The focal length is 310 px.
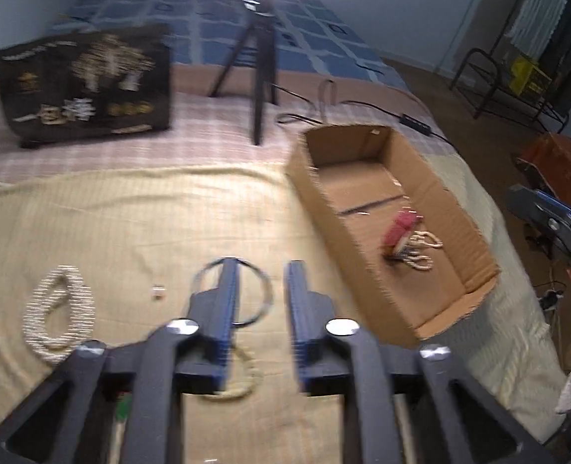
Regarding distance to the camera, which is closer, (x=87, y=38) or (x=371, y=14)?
(x=87, y=38)

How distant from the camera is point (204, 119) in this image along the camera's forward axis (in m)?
0.407

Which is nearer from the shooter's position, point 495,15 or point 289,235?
point 289,235

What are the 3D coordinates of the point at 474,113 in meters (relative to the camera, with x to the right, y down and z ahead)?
(1.208, -0.686, 1.557)

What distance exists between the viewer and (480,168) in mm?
1232

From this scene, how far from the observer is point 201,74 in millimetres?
472

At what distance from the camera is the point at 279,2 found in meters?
0.932

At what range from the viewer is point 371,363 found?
6.9 centimetres

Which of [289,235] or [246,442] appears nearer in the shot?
[246,442]

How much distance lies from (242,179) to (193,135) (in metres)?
0.102

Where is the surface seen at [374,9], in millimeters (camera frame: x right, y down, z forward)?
(562, -1276, 1402)

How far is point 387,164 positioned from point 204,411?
387 mm

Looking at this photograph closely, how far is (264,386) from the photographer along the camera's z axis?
0.240 m

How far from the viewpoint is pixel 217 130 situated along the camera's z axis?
0.400m

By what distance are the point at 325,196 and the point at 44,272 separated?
28.6 cm

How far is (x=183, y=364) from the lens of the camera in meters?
0.070

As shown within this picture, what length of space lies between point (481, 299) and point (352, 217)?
0.182 metres
